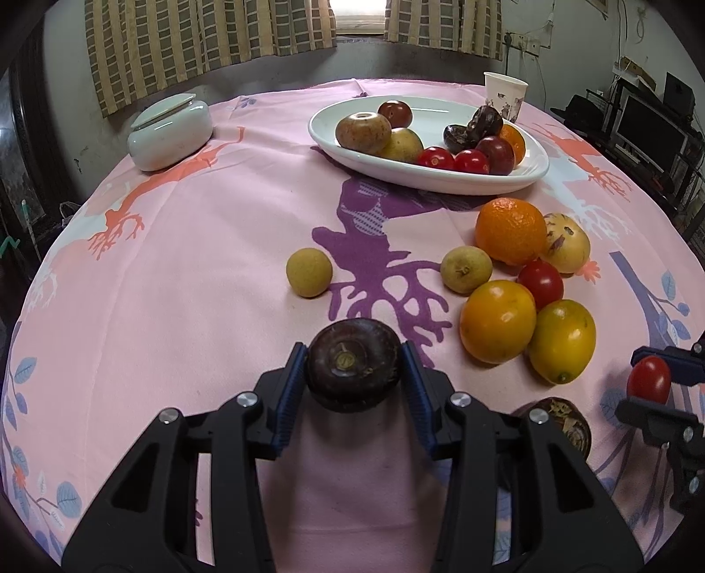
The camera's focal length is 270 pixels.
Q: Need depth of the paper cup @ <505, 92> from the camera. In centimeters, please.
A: 27.9 centimeters
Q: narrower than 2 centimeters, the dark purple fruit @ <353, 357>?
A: no
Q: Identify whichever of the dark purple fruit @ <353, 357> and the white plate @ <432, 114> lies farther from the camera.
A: the white plate
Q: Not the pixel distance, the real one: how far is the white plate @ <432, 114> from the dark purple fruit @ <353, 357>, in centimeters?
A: 34.9 centimeters
